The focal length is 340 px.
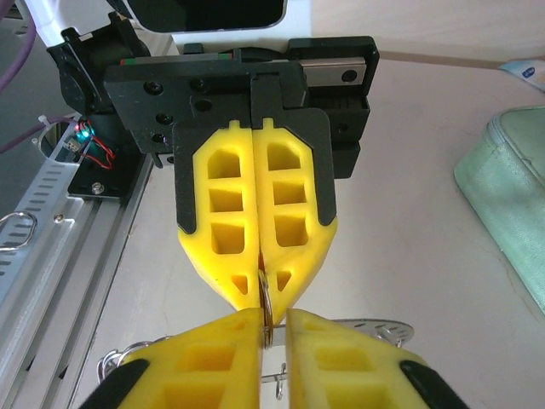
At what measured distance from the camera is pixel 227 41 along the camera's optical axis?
133 millimetres

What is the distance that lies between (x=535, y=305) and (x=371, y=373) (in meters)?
0.379

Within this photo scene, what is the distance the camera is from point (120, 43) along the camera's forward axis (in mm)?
325

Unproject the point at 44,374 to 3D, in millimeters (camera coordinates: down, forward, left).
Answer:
(140, 273, 187)

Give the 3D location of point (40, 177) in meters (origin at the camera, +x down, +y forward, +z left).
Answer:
(-0.032, 0.394, 0.274)

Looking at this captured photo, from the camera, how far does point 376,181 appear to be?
42.5 cm

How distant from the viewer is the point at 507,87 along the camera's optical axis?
57.9 cm

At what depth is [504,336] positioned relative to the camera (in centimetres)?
31.6

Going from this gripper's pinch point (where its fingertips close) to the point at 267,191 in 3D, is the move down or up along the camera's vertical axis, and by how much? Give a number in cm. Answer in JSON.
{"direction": "up", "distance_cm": 3.8}

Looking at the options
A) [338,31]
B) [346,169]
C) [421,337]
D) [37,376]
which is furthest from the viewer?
[338,31]

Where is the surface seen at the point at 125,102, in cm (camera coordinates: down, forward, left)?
(-3.8, 12.4, 5.4)

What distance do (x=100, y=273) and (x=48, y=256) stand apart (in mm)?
59

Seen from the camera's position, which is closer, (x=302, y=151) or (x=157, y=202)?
(x=302, y=151)

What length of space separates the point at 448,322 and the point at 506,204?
0.145m

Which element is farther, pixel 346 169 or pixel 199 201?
pixel 346 169

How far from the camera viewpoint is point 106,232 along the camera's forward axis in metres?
0.357

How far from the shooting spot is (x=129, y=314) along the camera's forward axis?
0.306 m

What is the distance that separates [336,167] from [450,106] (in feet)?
1.546

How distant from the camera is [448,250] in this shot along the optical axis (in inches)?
14.59

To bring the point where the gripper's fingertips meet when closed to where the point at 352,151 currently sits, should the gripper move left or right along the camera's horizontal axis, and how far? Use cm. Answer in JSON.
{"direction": "right", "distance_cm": 3.7}

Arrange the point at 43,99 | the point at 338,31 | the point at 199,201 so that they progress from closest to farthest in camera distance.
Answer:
the point at 199,201 → the point at 43,99 → the point at 338,31

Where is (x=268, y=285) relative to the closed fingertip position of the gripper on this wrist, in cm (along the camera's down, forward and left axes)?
(-0.9, 0.7, 0.2)

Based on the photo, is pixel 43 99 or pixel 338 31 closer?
pixel 43 99

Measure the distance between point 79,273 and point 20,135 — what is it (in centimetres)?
23.8

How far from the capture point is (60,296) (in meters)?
0.313

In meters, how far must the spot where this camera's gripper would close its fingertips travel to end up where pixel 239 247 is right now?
0.028

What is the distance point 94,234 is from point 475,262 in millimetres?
414
